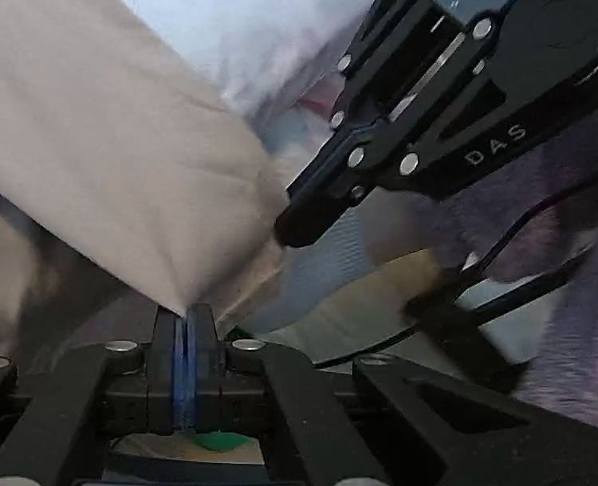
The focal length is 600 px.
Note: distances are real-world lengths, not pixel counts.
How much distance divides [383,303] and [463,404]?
820 mm

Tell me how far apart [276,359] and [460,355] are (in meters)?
0.836

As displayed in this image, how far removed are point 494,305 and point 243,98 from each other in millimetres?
683

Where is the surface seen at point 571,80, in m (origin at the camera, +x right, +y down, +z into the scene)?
(0.071, -0.039, 0.137)

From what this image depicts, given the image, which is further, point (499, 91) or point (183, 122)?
point (183, 122)

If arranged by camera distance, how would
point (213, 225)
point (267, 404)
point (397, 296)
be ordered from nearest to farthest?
point (267, 404)
point (213, 225)
point (397, 296)

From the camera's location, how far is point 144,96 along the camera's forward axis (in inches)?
7.60

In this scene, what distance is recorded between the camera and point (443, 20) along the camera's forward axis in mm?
196

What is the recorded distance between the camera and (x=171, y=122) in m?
0.195

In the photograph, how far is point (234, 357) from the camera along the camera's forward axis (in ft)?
0.370

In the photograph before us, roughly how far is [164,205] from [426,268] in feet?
2.667

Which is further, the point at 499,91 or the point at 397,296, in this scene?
the point at 397,296

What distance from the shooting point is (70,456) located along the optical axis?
0.067 metres

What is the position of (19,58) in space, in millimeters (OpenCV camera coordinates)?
(-91, -60, 173)

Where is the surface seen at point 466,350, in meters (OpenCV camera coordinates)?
(0.261, 0.168, 0.882)

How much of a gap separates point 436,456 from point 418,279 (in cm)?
88.9

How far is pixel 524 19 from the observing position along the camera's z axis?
0.154 meters

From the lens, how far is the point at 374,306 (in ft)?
2.910

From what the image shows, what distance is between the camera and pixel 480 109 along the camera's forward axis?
164 mm

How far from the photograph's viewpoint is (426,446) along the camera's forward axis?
76mm

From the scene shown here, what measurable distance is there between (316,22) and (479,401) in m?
0.248

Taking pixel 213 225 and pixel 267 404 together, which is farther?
pixel 213 225

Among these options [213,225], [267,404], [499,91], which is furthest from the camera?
[213,225]
